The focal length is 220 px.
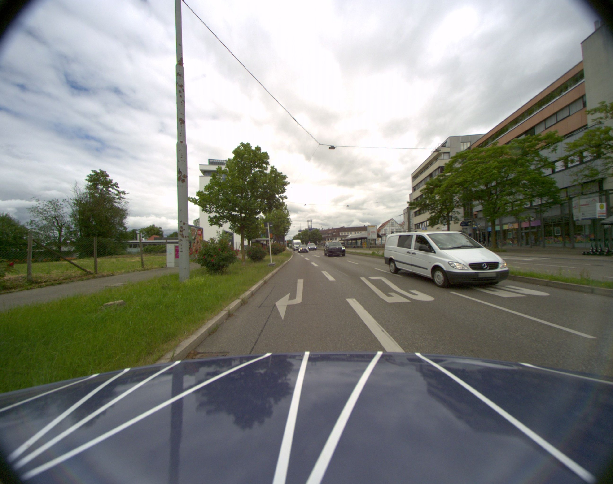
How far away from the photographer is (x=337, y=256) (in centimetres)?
2603

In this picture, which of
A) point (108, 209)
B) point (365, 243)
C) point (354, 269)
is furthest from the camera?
point (365, 243)

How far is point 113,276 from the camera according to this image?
1040 cm

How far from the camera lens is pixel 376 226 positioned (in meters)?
47.5

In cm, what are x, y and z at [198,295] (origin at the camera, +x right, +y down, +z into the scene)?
(-324, 152, 637)

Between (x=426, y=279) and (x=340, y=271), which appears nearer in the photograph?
(x=426, y=279)

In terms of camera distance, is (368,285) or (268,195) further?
(268,195)

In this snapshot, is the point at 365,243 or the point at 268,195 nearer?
the point at 268,195

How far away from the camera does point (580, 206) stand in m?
22.5

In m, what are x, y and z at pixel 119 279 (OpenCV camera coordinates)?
(-8.68, 1.64, 9.94)

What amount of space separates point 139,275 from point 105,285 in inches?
105

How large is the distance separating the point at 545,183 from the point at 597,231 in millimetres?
9606

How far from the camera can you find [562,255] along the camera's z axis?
18471 millimetres

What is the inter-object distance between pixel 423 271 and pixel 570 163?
26.0 m

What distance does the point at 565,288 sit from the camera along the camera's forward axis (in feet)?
19.9

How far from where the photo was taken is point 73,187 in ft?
105

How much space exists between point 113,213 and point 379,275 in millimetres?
41330

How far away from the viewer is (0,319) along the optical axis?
432 cm

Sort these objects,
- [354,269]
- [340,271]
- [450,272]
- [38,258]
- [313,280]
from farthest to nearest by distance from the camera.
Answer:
[38,258] > [354,269] > [340,271] > [313,280] > [450,272]

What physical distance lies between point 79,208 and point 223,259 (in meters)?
37.7

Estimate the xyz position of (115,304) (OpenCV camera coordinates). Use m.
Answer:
(-4.44, 1.38, 4.98)

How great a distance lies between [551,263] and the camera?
15.2 metres

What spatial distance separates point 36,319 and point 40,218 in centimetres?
3956
